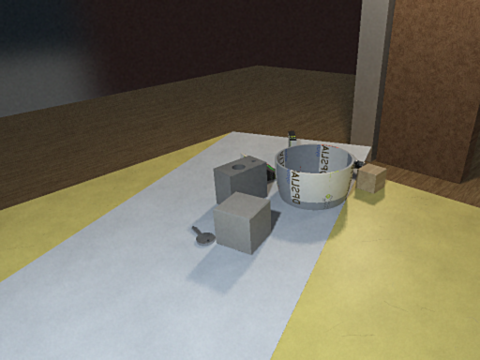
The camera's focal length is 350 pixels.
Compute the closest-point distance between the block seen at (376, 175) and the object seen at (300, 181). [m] 0.014 m
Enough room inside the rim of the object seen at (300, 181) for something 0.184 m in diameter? No
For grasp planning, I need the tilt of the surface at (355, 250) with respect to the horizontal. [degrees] 0°
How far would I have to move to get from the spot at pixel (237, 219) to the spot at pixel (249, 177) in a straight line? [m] 0.108 m
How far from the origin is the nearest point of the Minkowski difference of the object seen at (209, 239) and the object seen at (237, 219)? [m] 0.004 m
